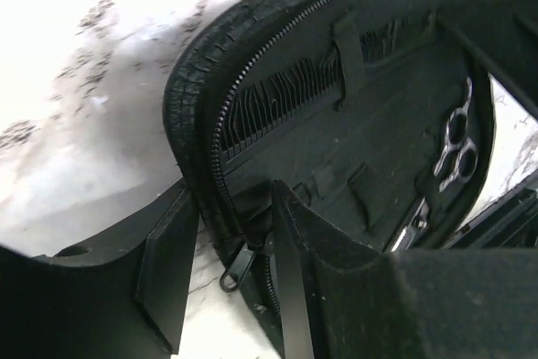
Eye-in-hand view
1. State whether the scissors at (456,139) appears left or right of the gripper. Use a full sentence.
To bring the tool in line with the scissors at (456,139), nudge it right.
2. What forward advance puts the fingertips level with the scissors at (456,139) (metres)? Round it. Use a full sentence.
Moving straight along its axis, the tool tip reaches the level of the scissors at (456,139) after 0.07 m.
